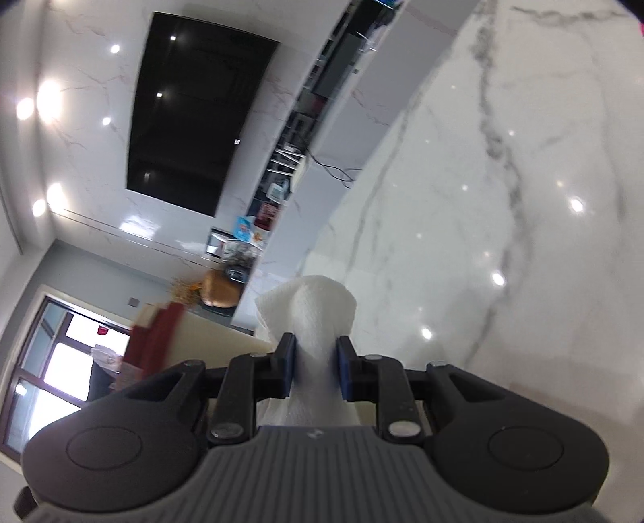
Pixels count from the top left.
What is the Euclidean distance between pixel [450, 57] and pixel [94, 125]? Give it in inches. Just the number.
86.1
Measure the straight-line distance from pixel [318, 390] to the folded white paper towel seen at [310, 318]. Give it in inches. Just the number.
1.3
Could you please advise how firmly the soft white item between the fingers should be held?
Gently, to avoid tearing it
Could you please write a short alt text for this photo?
A tilted view past a black gripper shows a soft white item beside a glossy marble-patterned surface, with a large dark screen on the wall beyond.
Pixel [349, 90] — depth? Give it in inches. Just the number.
47.8
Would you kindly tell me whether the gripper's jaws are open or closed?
Partly open
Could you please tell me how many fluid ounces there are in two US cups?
There are 16 US fluid ounces in two US cups.
